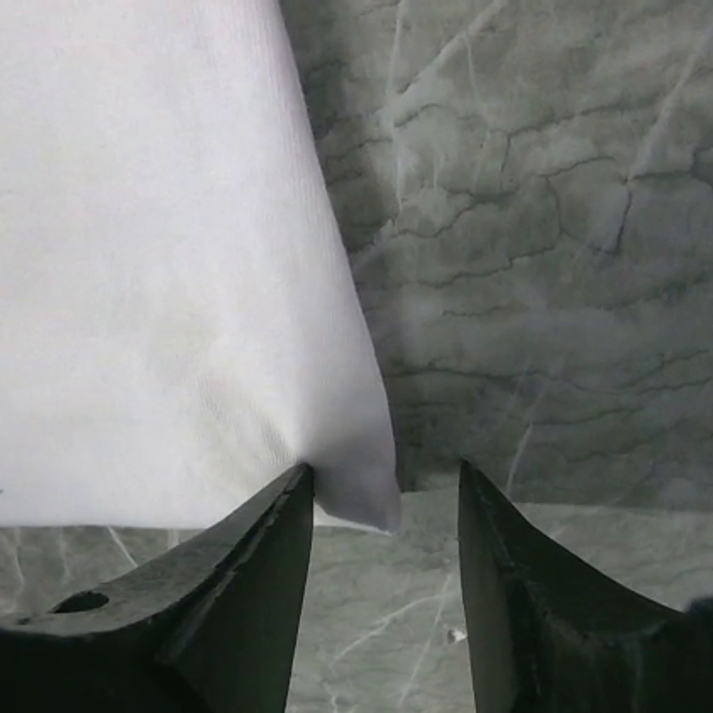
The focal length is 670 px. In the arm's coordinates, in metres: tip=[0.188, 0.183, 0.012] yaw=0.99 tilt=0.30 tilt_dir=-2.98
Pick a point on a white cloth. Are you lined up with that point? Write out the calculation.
White cloth: pixel (109, 329)
Where the gripper would land: (382, 486)
Offset right in the image ~ -0.055 m
Offset up in the image ~ 0.037 m
Image right, in the arm's axes = (cos(yaw), sin(yaw)) = (cos(0.99), sin(0.99)) = (0.549, 0.836)
Image up, in the arm's axes = (-sin(yaw), cos(yaw)) = (-0.836, 0.549)
Move = offset right * image right + offset up * image up = -0.055 * (0.549, 0.836) + 0.037 * (-0.836, 0.549) = (-0.061, -0.026) m
Goal = tip + move = (0.188, 0.183) + (-0.061, -0.026) = (0.127, 0.157) m
Distance to move = sqrt((-0.061)**2 + (-0.026)**2) = 0.066 m
Lined up (within 0.02 m)? 0.066 >= 0.02, so no
